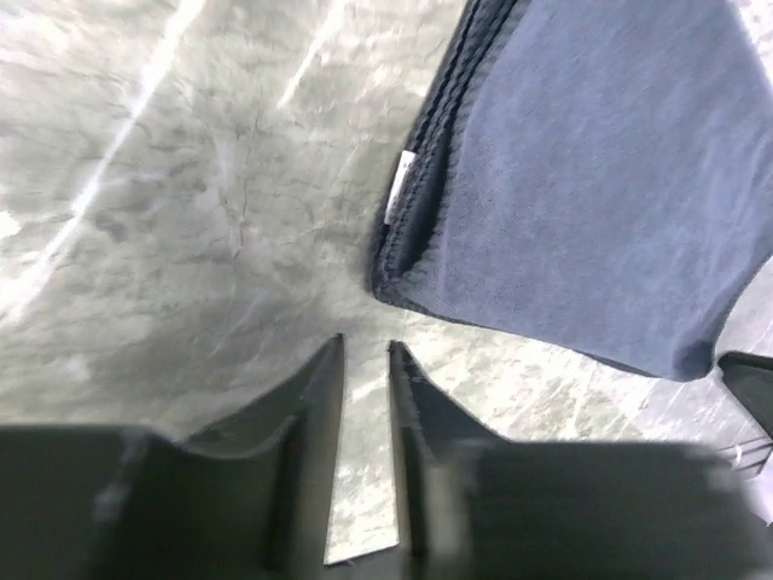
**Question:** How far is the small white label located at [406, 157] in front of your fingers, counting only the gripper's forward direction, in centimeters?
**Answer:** Approximately 5.1 centimeters

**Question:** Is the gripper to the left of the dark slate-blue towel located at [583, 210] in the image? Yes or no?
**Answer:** Yes

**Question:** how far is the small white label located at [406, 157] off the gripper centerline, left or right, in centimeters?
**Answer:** Right 1.2 centimeters

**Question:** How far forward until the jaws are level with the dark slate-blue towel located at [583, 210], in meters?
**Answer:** Approximately 0.079 meters

